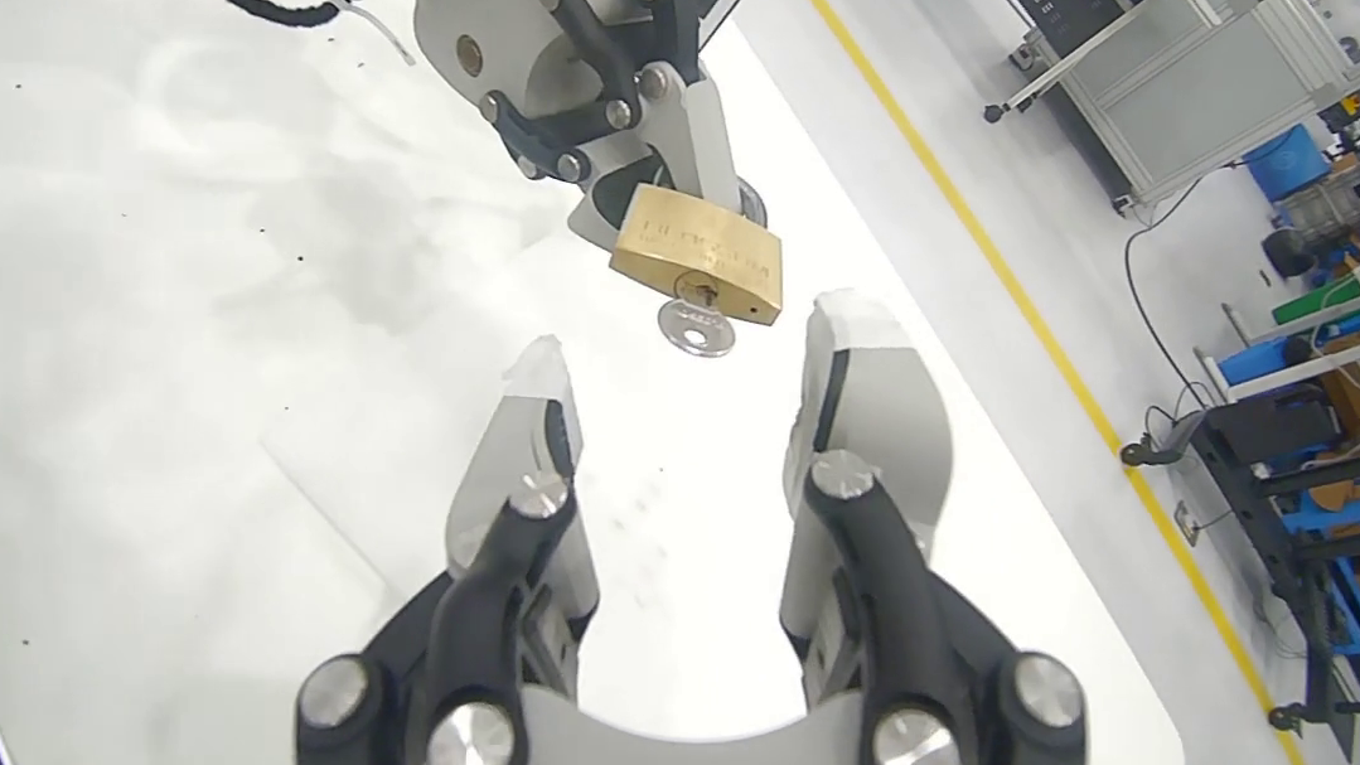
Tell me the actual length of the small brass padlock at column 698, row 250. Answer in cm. Roughly 4.5 centimeters.
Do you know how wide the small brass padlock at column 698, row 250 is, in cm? Probably around 2.8 centimeters.
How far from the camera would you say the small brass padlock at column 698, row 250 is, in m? 0.157 meters from the camera.
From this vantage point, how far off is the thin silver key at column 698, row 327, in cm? Its depth is about 16.9 centimeters.
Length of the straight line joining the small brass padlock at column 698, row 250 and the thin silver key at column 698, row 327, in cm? ~2.3 centimeters
